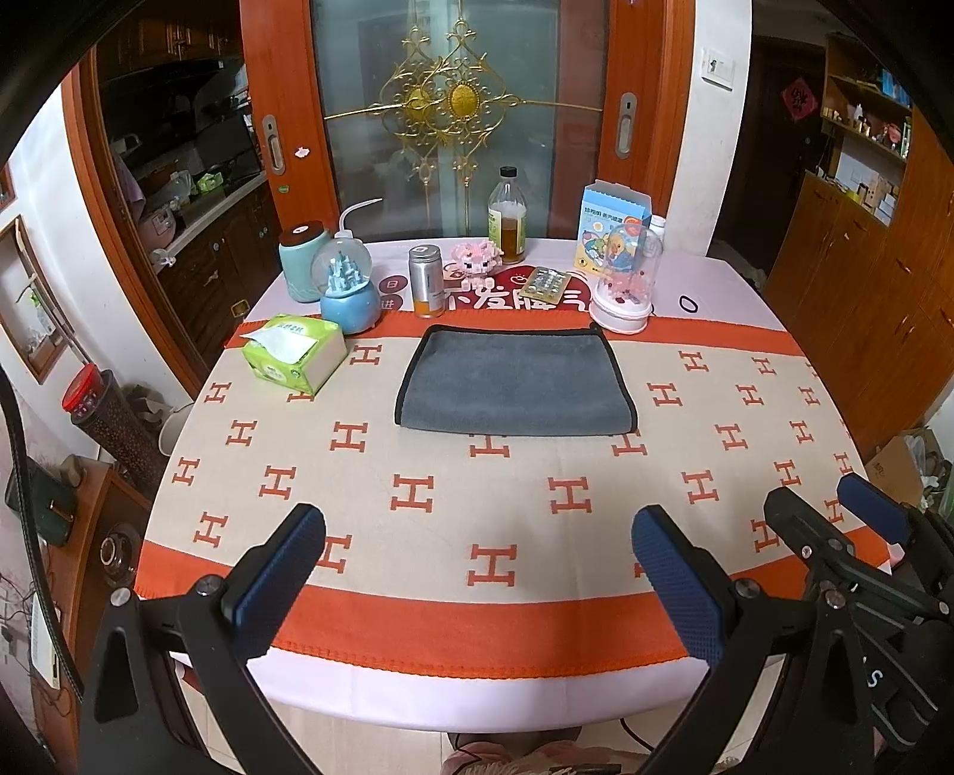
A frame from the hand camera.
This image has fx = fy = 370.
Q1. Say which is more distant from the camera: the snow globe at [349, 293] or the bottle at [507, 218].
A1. The bottle.

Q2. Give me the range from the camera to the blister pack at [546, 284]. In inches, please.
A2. About 25.4 in.

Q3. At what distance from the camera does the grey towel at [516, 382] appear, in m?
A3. About 0.485 m.

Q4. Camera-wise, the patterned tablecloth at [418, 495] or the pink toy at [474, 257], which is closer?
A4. The patterned tablecloth.

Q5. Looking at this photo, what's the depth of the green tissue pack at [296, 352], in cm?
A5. About 45.2 cm.

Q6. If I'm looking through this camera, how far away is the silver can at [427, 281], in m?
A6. About 0.539 m.

